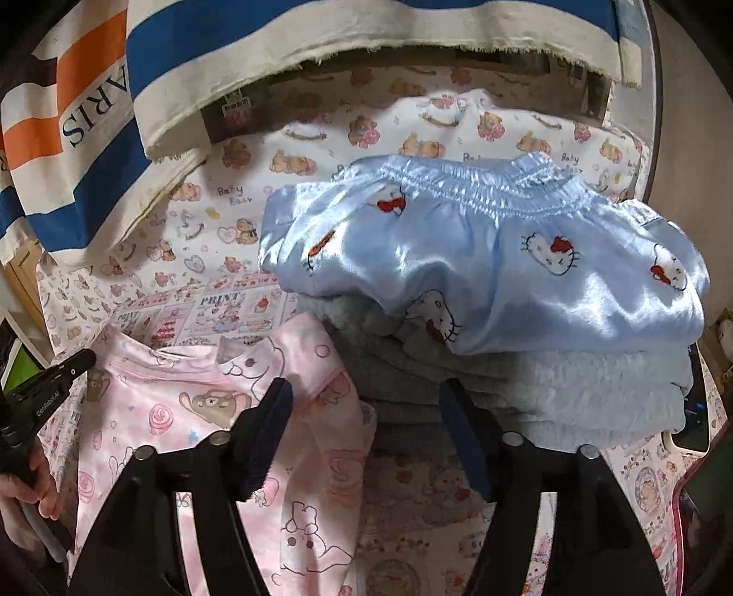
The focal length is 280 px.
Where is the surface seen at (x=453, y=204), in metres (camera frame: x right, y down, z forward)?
(0.041, -0.050, 0.123)

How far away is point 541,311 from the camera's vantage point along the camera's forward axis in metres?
0.09

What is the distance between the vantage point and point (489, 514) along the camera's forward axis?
0.11 m

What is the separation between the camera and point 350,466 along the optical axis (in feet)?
0.39

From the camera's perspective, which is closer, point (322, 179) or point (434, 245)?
point (434, 245)

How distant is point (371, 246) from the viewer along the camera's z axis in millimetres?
115

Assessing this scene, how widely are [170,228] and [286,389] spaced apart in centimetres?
30.8

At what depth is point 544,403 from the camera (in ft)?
0.37

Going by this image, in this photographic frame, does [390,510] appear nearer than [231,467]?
No

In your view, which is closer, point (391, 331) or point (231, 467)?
point (231, 467)

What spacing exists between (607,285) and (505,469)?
0.08m

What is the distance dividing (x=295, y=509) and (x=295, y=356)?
0.248 feet

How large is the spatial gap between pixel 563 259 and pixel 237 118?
31.8 cm

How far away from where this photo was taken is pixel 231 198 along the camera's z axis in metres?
0.26

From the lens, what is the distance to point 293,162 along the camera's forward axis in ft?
0.81

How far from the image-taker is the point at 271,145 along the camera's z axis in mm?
230

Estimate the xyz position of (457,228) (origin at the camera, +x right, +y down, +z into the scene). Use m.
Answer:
(0.038, -0.034, 0.109)
